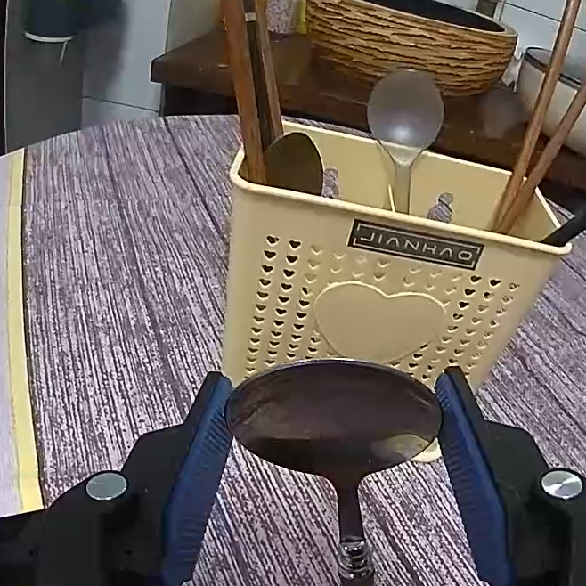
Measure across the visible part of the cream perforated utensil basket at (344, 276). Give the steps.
Physical size ≈ 13.4 cm
Edge pixels: (230, 252), (556, 266)
Size in the image = sqrt((556 - 230)^2 + (266 - 252)^2) = 326 px
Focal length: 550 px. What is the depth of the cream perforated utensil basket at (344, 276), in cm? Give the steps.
Depth = focal length * physical size / size in the image = 550 * 13.4 / 326 = 22.6 cm
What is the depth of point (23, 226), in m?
0.377
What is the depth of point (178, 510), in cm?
7.5
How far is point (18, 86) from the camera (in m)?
0.699
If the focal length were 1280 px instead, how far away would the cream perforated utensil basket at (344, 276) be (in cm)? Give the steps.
Depth = focal length * physical size / size in the image = 1280 * 13.4 / 326 = 52.6 cm
